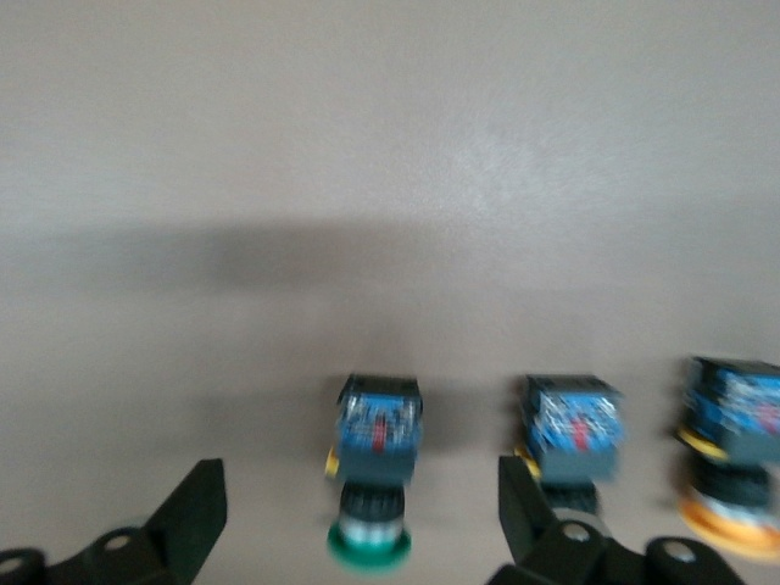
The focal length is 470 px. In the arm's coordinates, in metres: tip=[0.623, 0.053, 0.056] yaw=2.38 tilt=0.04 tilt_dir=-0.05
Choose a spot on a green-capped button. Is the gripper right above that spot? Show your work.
Green-capped button: at (375, 468)
Spot straight below the gripper: (367, 435)
Offset right in the picture ≈ 0.003 m
Offset up in the picture ≈ -0.014 m
Picture right, in the arm's axes = (cos(yaw), sin(yaw)) = (cos(2.38), sin(2.38)) = (-0.724, 0.690)
Picture up, in the arm's axes = (-sin(yaw), cos(yaw)) = (-0.690, -0.724)
Move = offset right × picture right + offset up × picture up = 0.003 × (-0.724, 0.690) + (-0.014) × (-0.690, -0.724) = (0.007, 0.012) m
Goal = tip + move = (0.623, 0.053) + (0.007, 0.012) = (0.630, 0.065) m
Length of the move = √(0.007² + 0.012²) = 0.014 m
Lined up (within 0.02 m)? 0.014 < 0.02, so yes
